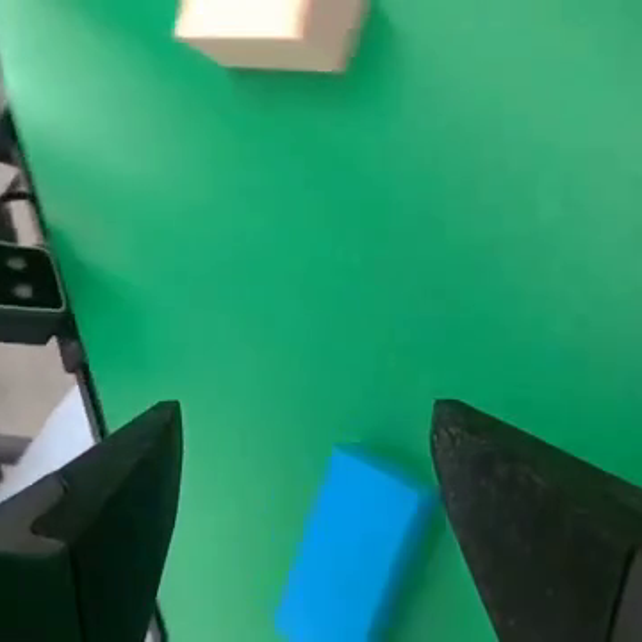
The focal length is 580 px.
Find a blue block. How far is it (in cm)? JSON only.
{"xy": [350, 546], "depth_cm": 16.3}
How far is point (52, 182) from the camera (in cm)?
31.9
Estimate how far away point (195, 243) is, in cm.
23.8
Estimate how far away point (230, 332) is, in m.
0.221
